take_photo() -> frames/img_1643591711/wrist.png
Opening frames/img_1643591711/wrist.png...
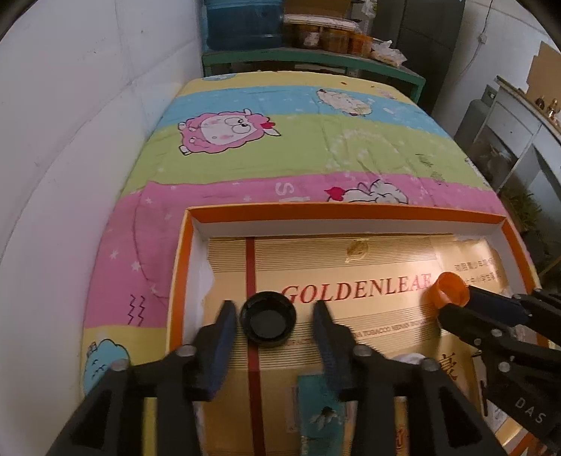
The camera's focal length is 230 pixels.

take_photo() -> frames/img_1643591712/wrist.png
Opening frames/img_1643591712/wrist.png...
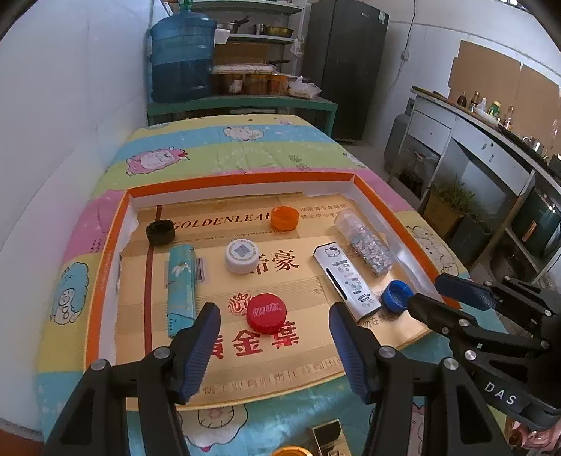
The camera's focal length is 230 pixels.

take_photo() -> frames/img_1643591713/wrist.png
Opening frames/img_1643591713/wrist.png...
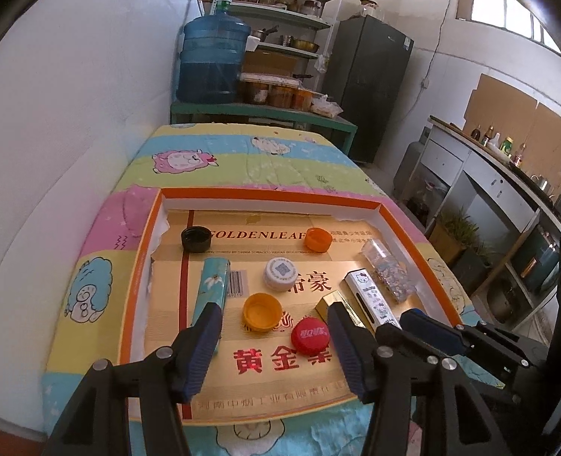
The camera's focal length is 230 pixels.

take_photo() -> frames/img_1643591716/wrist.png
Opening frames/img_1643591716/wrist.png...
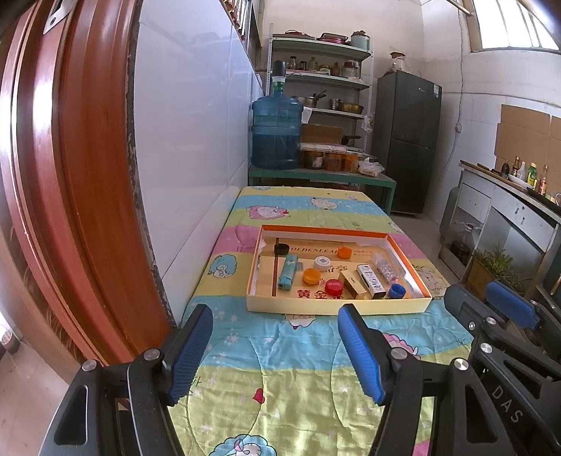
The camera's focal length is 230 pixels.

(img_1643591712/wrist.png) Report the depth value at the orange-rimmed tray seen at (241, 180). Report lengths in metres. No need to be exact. 0.27 m
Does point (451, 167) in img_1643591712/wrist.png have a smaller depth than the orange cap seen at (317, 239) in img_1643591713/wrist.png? no
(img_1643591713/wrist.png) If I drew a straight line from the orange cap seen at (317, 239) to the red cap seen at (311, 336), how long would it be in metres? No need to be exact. 0.12 m
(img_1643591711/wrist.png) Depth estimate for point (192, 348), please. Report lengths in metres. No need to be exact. 0.07 m
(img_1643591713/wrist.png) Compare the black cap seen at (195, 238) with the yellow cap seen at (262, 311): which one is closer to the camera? the yellow cap
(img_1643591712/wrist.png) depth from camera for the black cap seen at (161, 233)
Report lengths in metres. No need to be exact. 0.20 m
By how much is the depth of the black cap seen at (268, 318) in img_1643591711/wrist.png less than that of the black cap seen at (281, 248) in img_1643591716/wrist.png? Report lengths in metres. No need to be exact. 0.35 m
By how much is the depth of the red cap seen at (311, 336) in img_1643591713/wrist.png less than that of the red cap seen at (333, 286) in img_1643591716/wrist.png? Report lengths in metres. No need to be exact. 0.20 m
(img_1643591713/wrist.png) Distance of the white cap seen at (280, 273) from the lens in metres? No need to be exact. 0.20 m
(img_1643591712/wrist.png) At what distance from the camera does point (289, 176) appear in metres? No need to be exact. 0.29 m
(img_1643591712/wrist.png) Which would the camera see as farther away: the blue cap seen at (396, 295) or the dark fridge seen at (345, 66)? the dark fridge
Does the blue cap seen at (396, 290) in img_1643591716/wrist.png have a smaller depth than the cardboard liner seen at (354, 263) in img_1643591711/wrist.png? no
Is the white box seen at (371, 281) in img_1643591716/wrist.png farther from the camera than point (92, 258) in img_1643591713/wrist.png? yes
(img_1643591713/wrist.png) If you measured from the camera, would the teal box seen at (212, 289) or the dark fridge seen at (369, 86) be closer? the teal box
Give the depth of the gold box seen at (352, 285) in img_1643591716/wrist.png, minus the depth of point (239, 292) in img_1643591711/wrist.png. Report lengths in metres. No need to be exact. 0.22 m
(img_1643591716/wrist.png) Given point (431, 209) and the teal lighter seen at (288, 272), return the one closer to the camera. the teal lighter seen at (288, 272)
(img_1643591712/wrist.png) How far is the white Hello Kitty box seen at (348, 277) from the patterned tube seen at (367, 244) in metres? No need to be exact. 0.05 m
